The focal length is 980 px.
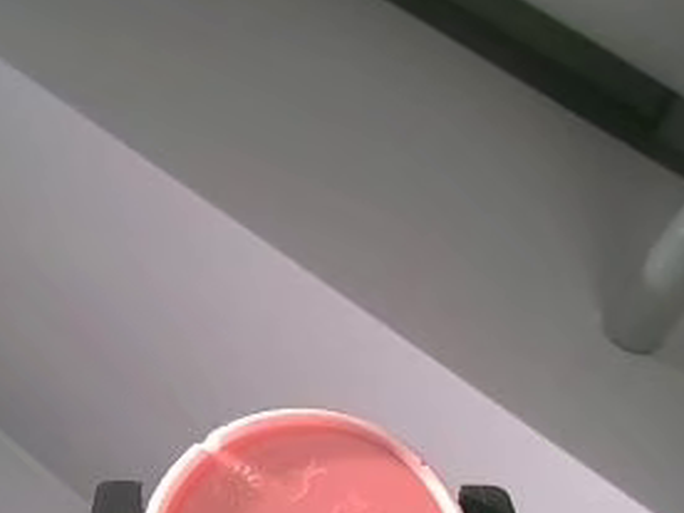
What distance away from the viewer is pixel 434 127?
0.878 meters

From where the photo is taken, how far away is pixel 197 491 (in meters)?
0.165

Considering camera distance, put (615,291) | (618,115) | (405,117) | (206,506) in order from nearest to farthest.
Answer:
1. (206,506)
2. (615,291)
3. (405,117)
4. (618,115)

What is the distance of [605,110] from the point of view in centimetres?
96.8

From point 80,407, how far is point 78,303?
15.9 cm

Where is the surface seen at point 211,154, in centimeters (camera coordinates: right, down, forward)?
(-10.2, -7.7, 77.1)

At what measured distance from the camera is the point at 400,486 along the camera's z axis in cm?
16.9

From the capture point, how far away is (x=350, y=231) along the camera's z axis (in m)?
0.751

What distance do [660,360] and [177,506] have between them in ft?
2.105

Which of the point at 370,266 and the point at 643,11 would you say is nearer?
the point at 370,266

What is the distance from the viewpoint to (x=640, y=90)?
0.965 metres

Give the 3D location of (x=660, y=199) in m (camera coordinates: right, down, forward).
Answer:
(0.274, -0.046, 0.898)

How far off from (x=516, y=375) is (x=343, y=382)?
0.422 feet

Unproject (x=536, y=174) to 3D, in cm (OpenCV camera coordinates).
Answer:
(16.3, -6.6, 87.1)

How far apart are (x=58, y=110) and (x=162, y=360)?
0.771 feet

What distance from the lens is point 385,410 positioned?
2.382 feet

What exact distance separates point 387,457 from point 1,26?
2.418 ft

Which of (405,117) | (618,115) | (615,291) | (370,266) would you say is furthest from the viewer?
(618,115)

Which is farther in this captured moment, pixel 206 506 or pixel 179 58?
pixel 179 58

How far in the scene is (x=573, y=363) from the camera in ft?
2.353

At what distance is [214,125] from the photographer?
797 mm

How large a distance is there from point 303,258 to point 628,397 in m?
0.250
